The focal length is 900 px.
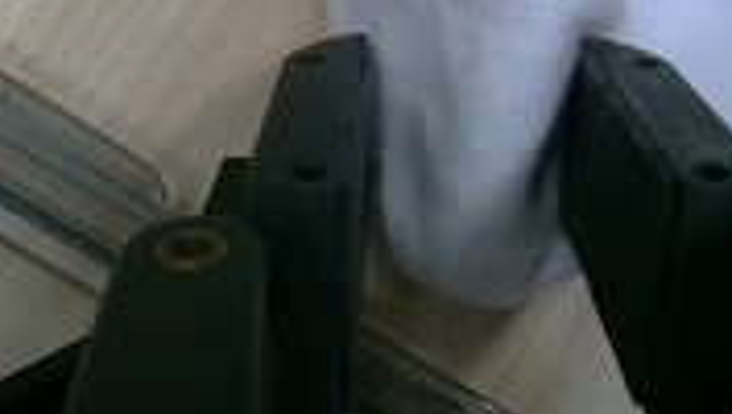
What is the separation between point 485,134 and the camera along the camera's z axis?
9.0 centimetres

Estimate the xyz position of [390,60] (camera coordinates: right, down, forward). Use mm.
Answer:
(3, -16, 96)

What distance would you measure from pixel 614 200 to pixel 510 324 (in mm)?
35

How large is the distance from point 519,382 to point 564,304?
1.1 centimetres

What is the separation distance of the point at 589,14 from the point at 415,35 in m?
0.018

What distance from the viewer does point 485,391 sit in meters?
0.113

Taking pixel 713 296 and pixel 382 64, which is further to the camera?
pixel 382 64

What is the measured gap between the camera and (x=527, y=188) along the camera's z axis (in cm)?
9.4

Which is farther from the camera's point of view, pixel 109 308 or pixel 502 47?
pixel 502 47

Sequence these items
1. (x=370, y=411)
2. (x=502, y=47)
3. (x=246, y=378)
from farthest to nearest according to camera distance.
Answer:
(x=370, y=411) → (x=502, y=47) → (x=246, y=378)

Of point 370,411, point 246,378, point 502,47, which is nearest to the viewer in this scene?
point 246,378

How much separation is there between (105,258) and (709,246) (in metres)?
0.069

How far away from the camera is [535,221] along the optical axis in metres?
0.098

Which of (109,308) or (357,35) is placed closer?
(109,308)

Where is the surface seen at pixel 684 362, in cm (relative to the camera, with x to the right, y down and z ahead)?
(2.7, 1.3, 7.7)

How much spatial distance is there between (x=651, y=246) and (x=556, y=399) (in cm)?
4.4

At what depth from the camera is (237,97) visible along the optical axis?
4.34 inches

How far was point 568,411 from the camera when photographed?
11.4 centimetres

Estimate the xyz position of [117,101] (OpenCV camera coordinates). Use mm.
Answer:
(-30, -13, 109)

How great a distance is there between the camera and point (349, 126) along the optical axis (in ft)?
0.270

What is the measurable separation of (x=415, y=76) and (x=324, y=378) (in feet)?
0.109

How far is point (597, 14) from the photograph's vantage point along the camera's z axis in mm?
92

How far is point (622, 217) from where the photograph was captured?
8.1 centimetres
